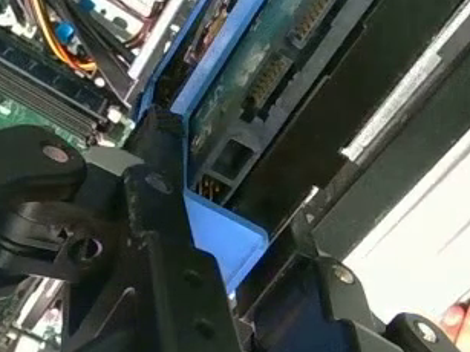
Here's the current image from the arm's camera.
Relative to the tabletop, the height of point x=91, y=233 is 276 millimeters.
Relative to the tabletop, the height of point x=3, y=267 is 285 millimeters.
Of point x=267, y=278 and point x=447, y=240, point x=447, y=240 is lower.
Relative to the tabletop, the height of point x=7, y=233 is 283 millimeters.
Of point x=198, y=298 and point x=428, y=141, point x=428, y=141 is lower.
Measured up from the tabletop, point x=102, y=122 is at 28 millimeters.
